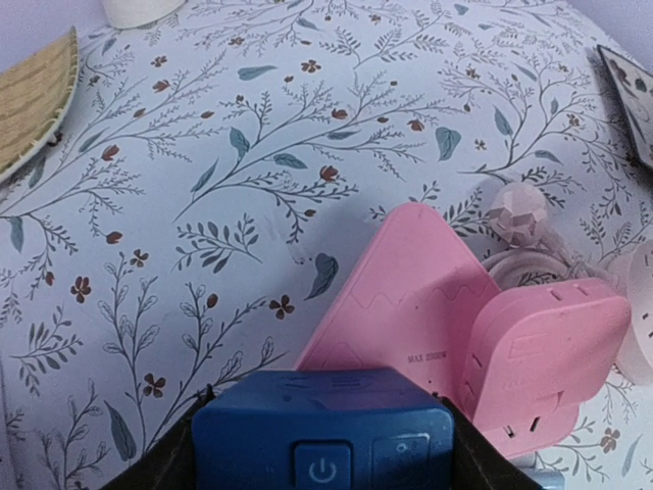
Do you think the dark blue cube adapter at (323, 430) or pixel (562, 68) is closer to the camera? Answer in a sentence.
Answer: In the depth comparison of the dark blue cube adapter at (323, 430) and pixel (562, 68), the closer one is the dark blue cube adapter at (323, 430).
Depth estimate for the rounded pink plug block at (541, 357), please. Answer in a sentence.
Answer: The distance between the lens and the rounded pink plug block at (541, 357) is 93 mm.
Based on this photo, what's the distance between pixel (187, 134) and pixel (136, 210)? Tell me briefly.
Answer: The straight-line distance between pixel (187, 134) and pixel (136, 210) is 66 mm.
